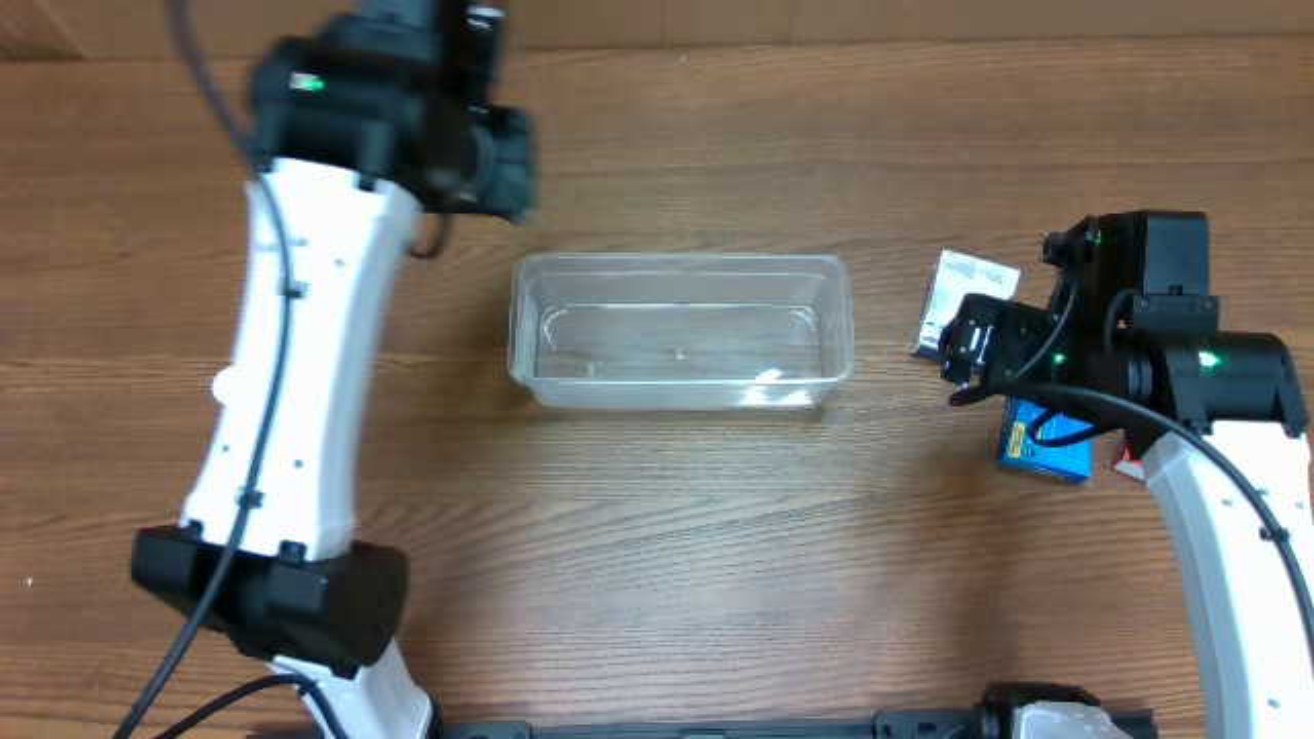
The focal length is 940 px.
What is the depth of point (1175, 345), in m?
0.488
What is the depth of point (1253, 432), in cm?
46.4
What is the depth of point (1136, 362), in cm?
49.6
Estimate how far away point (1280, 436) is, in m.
0.463
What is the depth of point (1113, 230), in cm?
56.3
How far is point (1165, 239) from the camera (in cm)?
53.4
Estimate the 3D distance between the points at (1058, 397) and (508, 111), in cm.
41.0
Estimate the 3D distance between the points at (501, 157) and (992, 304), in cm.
36.0
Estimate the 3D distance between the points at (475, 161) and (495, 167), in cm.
4.3
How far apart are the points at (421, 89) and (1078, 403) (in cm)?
44.7
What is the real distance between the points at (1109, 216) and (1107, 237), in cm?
1.2
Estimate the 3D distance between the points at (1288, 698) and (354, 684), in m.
0.467
